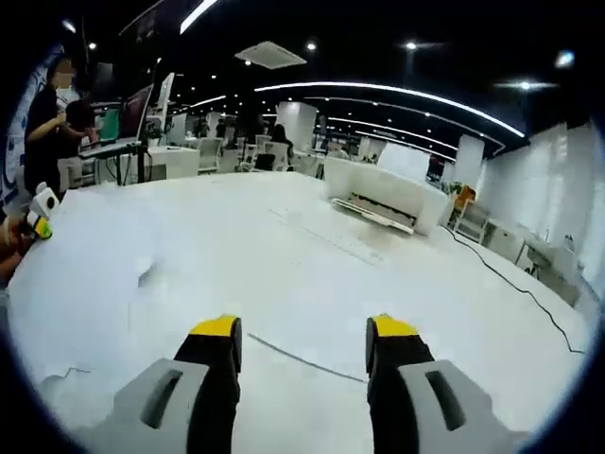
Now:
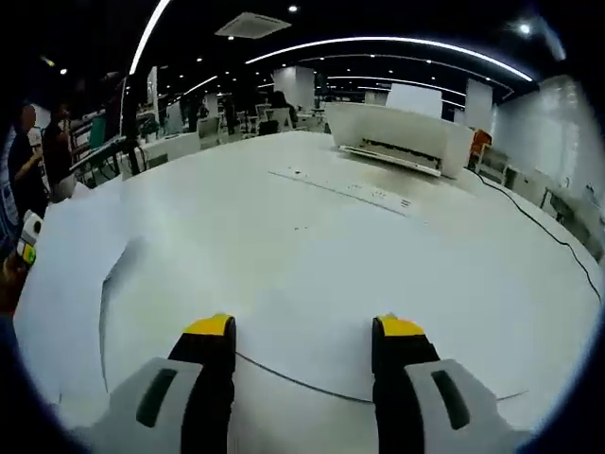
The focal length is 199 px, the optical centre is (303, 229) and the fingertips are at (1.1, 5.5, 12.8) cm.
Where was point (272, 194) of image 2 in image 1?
[272, 232]
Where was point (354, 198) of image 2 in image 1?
[338, 247]
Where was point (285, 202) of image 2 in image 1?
[282, 242]
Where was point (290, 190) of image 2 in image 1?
[286, 232]
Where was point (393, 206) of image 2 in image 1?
[369, 258]
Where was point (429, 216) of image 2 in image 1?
[398, 267]
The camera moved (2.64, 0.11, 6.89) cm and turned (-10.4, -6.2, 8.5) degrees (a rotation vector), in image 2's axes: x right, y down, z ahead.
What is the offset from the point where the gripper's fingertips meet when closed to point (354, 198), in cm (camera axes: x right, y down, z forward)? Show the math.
Match in image 1: (338, 247)
Lens distortion: small
With the camera's turn undone = (338, 247) rotated by (10.4, 6.2, -8.5) degrees = (360, 204)
Parallax in x = 360 - 354 = 6 px, too small to triangulate
Depth: about 27.9 cm
Right of the camera: about 7.5 cm
Down from the camera: about -4.5 cm
From the fingertips = (right, down, depth) - fingertips = (7.5, -4.5, 27.9) - (1.1, 5.5, 12.8) = (6.4, -10.0, 15.1) cm
Between the fingers? no
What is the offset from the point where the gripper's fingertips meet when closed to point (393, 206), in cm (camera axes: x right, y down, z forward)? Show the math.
Match in image 1: (369, 258)
Lens distortion: small
With the camera's turn undone = (369, 258) rotated by (10.4, 6.2, -8.5) degrees = (394, 210)
Parallax in y = 210 - 206 = 4 px, too small to triangulate
Depth: about 26.0 cm
Right of the camera: about 12.8 cm
Down from the camera: about -3.2 cm
From the fingertips = (right, down, depth) - fingertips = (12.8, -3.2, 26.0) - (1.1, 5.5, 12.8) = (11.7, -8.7, 13.2) cm
Between the fingers? no
